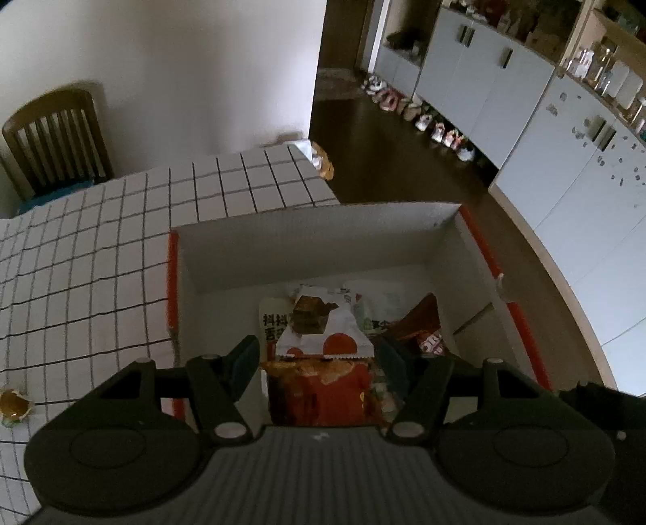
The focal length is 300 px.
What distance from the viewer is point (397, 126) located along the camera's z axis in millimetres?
2057

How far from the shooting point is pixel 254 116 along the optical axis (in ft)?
3.453

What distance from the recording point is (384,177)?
5.501ft

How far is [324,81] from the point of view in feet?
7.570

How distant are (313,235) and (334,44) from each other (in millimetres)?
2839

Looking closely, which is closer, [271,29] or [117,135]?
[271,29]

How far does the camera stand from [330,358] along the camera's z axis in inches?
9.32

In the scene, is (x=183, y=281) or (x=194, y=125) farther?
(x=194, y=125)

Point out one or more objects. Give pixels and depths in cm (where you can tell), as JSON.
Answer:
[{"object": "plain white wall", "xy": [182, 61], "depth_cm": 74.3}, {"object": "white orange-dotted snack packet", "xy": [323, 335], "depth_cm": 24.3}, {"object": "dark brown wooden floor", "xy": [404, 162], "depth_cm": 179.7}, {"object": "brown wooden slat-back chair", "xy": [55, 137]}]

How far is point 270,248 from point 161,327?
14.8cm

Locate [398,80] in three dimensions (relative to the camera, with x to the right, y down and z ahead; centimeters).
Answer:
(68.1, -163.4, 219.7)

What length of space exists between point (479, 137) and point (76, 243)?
210.9cm

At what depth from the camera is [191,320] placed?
0.241 meters

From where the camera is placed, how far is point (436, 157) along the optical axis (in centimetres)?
189.2

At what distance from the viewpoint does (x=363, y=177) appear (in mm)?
1649

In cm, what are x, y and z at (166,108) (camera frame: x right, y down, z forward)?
(-54.7, -57.3, 86.3)

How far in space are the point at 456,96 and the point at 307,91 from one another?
129.8 cm

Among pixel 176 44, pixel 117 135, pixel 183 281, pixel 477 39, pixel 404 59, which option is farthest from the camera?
pixel 404 59
